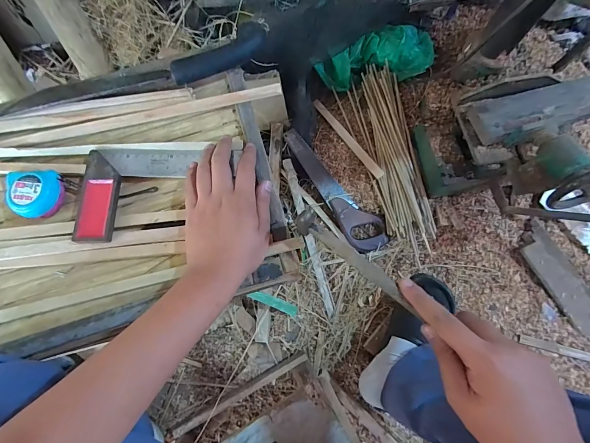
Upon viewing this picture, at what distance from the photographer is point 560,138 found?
0.578 meters

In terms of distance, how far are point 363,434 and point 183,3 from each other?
1.055 m

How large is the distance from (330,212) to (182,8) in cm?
61.0

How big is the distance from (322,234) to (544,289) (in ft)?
2.355

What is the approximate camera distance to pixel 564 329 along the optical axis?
77.5cm

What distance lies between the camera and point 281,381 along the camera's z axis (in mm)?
708

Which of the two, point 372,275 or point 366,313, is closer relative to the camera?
point 372,275

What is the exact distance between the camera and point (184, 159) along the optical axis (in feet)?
1.331

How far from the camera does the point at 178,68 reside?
1.319ft

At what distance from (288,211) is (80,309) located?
0.482 m

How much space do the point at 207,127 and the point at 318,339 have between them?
531mm

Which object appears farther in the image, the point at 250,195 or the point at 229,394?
the point at 229,394

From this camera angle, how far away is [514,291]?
30.85 inches

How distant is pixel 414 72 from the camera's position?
2.617ft

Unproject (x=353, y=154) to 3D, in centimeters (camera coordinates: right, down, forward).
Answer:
(14.0, -16.5, 79.1)

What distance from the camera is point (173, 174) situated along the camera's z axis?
1.322 feet

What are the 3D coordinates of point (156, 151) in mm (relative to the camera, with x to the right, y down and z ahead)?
(-177, -89, 400)

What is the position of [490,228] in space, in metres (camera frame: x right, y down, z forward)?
(0.462, 0.015, 0.786)

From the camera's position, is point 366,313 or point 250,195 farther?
point 366,313

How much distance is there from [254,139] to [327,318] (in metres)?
0.488

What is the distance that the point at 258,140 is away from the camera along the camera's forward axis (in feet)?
1.366

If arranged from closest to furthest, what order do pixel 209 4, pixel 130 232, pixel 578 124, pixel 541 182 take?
1. pixel 130 232
2. pixel 541 182
3. pixel 209 4
4. pixel 578 124

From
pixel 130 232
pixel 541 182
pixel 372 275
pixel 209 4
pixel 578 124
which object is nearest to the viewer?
pixel 372 275
